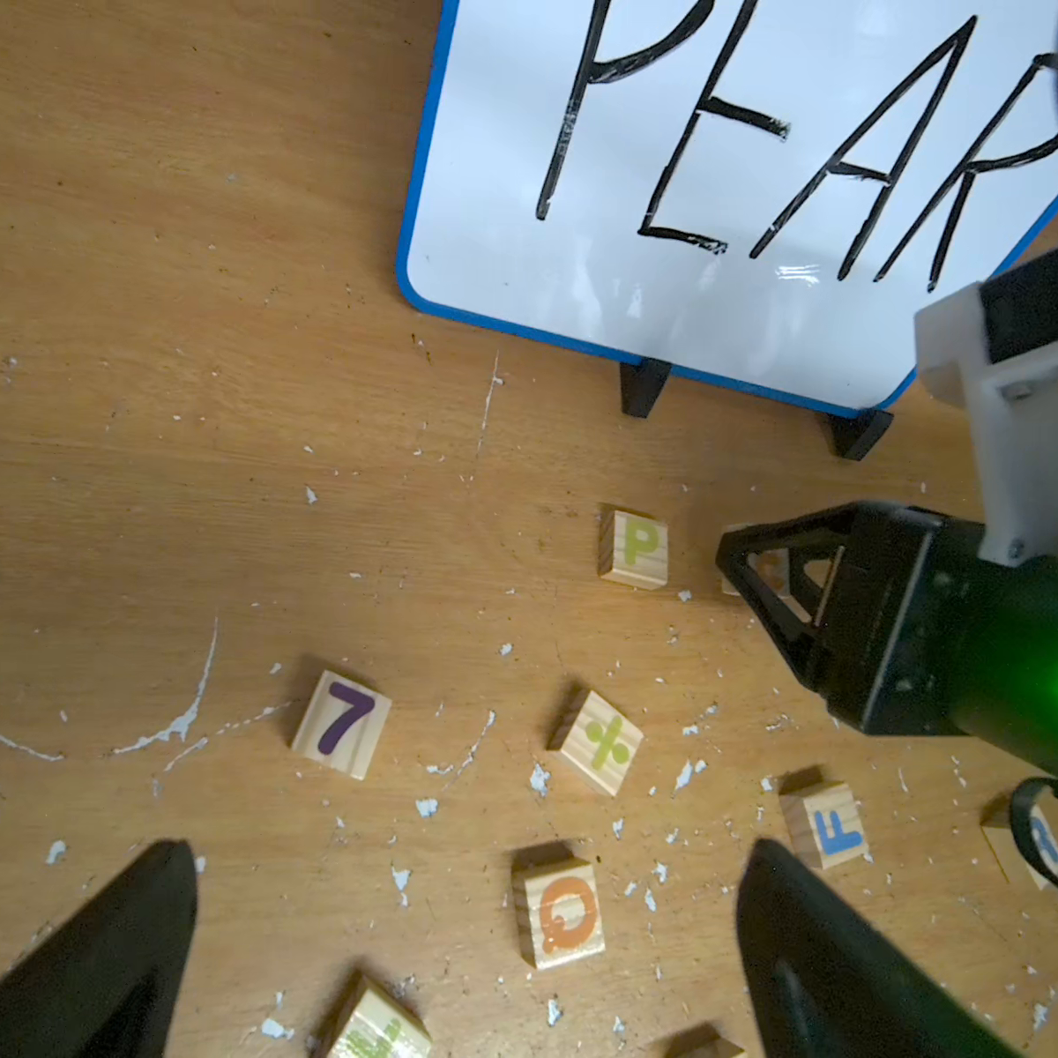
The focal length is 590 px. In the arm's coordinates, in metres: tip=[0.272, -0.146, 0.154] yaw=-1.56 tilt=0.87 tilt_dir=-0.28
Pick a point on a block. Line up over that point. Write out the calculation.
Block: pixel (341, 725)
Where the gripper would land: (320, 809)
Gap right in the image ≈ 0.003 m
Gap up in the image ≈ 0.028 m
Image right, in the arm's axes = (cos(yaw), sin(yaw)) = (cos(-1.56), sin(-1.56)) = (0.011, -1.000)
Image up, in the arm's axes = (-sin(yaw), cos(yaw)) = (1.000, 0.011)
Move = gap right * image right + gap up * image up = 0.003 * (0.011, -1.000) + 0.028 * (1.000, 0.011) = (0.028, -0.003) m
Goal = tip + move = (0.272, -0.146) + (0.028, -0.003) = (0.300, -0.149) m
Length of the move = sqrt(0.028^2 + (-0.003)^2) = 0.028 m
Lined up before moving (within 0.02 m)? 0.028 >= 0.02, so no
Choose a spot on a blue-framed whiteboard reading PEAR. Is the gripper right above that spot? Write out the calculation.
Blue-framed whiteboard reading PEAR: pixel (706, 185)
Where the gripper would land: (320, 809)
Gap right in the image ≈ 0.139 m
Gap up in the image ≈ 0.241 m
Image right, in the arm's axes = (cos(yaw), sin(yaw)) = (cos(-1.56), sin(-1.56)) = (0.011, -1.000)
Image up, in the arm's axes = (-sin(yaw), cos(yaw)) = (1.000, 0.011)
Move = gap right * image right + gap up * image up = 0.139 * (0.011, -1.000) + 0.241 * (1.000, 0.011) = (0.243, -0.136) m
Goal = tip + move = (0.272, -0.146) + (0.243, -0.136) = (0.515, -0.282) m
Length of the move = sqrt(0.243^2 + (-0.136)^2) = 0.278 m
Lined up (within 0.02 m)? 0.278 >= 0.02, so no
